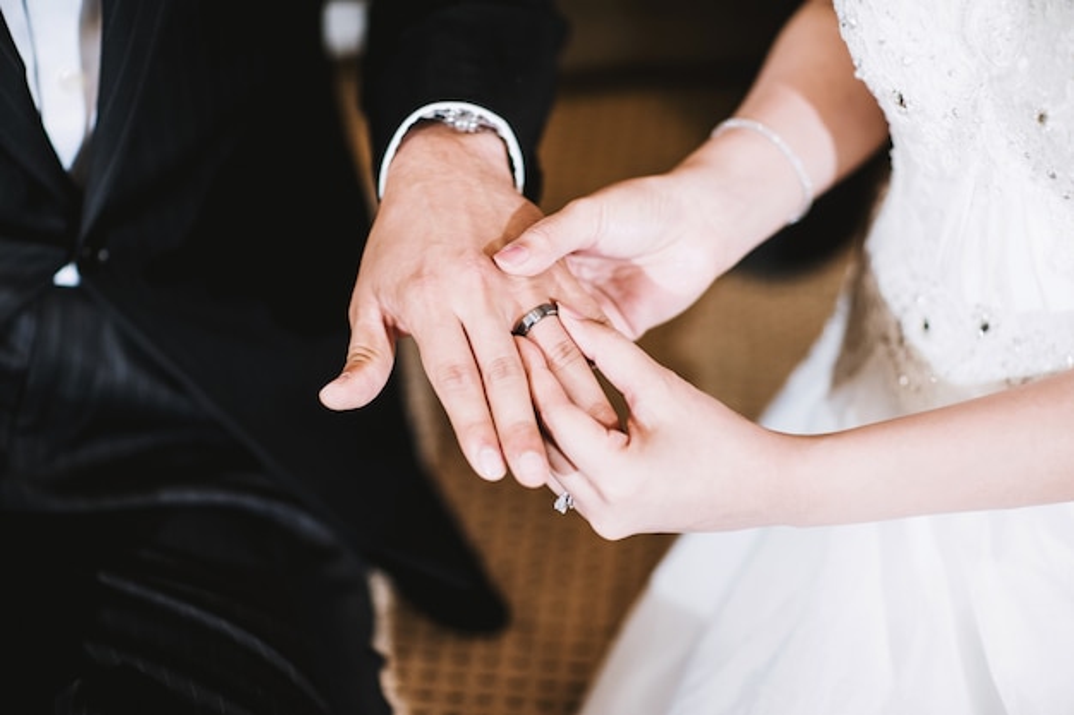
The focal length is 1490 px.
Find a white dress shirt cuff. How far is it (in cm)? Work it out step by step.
Location: (457, 107)
Endpoints: (392, 138), (517, 138)
Size in the image = 517 − 392 = 125 px
Actual size ≈ 6.6 cm
Distance = focal length × actual size ÷ size in the image = 1490 × 6.6 ÷ 125 = 78.7 cm
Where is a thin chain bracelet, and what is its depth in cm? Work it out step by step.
Location: (783, 151)
Endpoints: (738, 117), (812, 204)
Size in the image = √((812 − 738)² + (204 − 117)²) = 114 px
Actual size ≈ 6.2 cm
Distance = focal length × actual size ÷ size in the image = 1490 × 6.2 ÷ 114 = 81.0 cm
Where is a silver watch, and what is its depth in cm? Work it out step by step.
Location: (460, 119)
Endpoints: (422, 115), (494, 126)
Size in the image = √((494 − 422)² + (126 − 115)²) = 73 px
Actual size ≈ 3.8 cm
Distance = focal length × actual size ÷ size in the image = 1490 × 3.8 ÷ 73 = 77.6 cm
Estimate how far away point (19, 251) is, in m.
0.758
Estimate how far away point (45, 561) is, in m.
0.774
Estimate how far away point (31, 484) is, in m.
0.802
